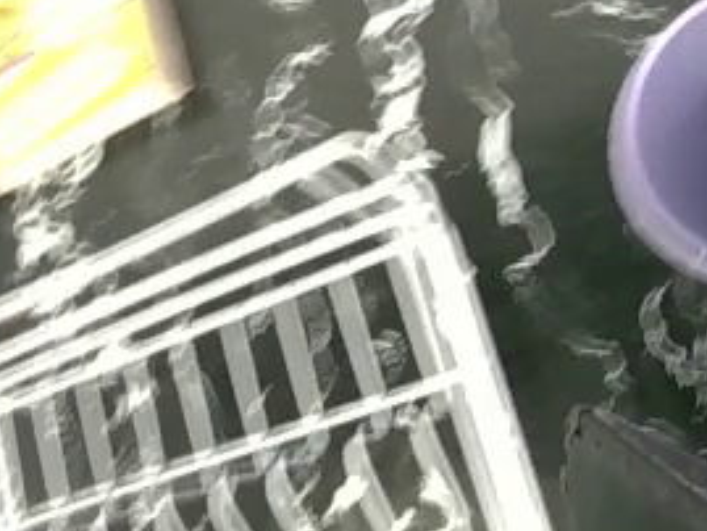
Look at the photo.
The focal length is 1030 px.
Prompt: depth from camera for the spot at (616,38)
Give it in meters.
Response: 0.445 m.

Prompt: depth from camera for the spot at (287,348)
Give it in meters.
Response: 0.494 m.

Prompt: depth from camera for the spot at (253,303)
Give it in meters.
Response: 0.505 m.

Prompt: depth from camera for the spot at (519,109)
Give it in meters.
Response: 0.460 m.

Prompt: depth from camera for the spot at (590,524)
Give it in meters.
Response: 0.137 m.

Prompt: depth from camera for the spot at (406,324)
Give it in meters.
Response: 0.470 m.

